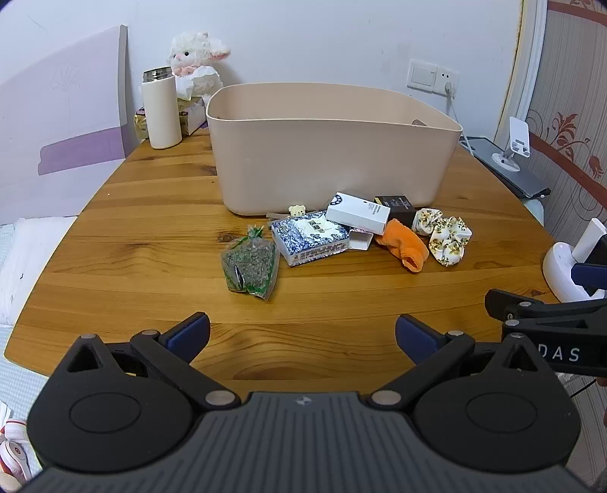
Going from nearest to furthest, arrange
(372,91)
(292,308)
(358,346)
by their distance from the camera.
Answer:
1. (358,346)
2. (292,308)
3. (372,91)

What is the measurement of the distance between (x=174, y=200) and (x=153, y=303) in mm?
165

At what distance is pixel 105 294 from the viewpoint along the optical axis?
0.717ft

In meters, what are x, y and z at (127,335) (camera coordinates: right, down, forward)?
(-0.147, 0.073, 0.192)

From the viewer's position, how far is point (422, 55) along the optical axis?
0.615 m

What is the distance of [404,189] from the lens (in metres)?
0.309

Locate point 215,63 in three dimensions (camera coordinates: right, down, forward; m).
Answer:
(-0.233, -0.481, 0.599)

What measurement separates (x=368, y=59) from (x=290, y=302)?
0.704 m

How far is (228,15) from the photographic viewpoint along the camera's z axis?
51.1cm

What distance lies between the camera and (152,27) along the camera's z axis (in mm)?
489

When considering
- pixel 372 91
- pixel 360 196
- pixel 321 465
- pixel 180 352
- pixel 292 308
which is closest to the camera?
pixel 321 465

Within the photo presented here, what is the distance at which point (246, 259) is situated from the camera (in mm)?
227

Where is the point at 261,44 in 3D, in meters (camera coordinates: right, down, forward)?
(-0.110, -0.518, 0.581)

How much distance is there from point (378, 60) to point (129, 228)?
722 millimetres

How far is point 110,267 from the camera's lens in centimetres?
24.4

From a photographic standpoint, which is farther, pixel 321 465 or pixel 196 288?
pixel 196 288

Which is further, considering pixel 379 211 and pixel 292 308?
pixel 379 211

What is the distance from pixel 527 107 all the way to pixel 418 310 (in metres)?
0.947

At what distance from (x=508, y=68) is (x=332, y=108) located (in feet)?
2.507

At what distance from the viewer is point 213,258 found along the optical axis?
266mm

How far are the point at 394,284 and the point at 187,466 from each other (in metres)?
0.241

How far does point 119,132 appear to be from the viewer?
22.86 inches

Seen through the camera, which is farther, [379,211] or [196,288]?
[379,211]
